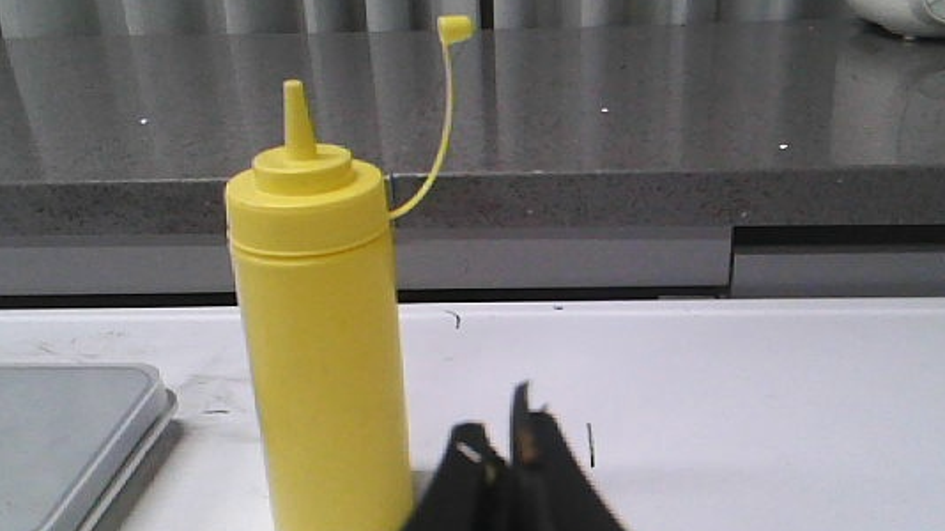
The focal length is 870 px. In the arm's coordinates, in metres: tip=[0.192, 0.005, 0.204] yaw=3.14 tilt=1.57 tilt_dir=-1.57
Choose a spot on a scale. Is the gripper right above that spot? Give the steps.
Scale: at (27, 471)
Where the gripper would land: below the picture
Error right in the picture ≈ -0.219 m
Error up in the picture ≈ 0.226 m
Picture right, in the arm's axes = (cos(yaw), sin(yaw)) = (cos(3.14), sin(3.14)) = (-1.000, 0.002)
Picture up, in the arm's axes = (-sin(yaw), cos(yaw)) = (-0.002, -1.000)
Move = error right × picture right + error up × picture up = -0.219 × (-1.000, 0.002) + 0.226 × (-0.002, -1.000) = (0.219, -0.226) m
New position = tip + move = (0.192, 0.005) + (0.219, -0.226) = (0.411, -0.221) m
Length of the move = √(0.219² + (-0.226)²) = 0.315 m
Lined up (within 0.02 m)? 0.315 ≥ 0.02, so no
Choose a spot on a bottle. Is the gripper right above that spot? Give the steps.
Bottle: at (317, 356)
Where the gripper would land: below the picture
Error right in the picture ≈ -0.077 m
Error up in the picture ≈ 0.201 m
Picture right, in the arm's axes = (cos(yaw), sin(yaw)) = (cos(3.14), sin(3.14)) = (-1.000, 0.002)
Picture up, in the arm's axes = (-sin(yaw), cos(yaw)) = (-0.002, -1.000)
Move = error right × picture right + error up × picture up = -0.077 × (-1.000, 0.002) + 0.201 × (-0.002, -1.000) = (0.077, -0.201) m
New position = tip + move = (0.192, 0.005) + (0.077, -0.201) = (0.269, -0.196) m
Length of the move = √(0.077² + (-0.201)²) = 0.215 m
Lined up (within 0.02 m)? 0.215 ≥ 0.02, so no
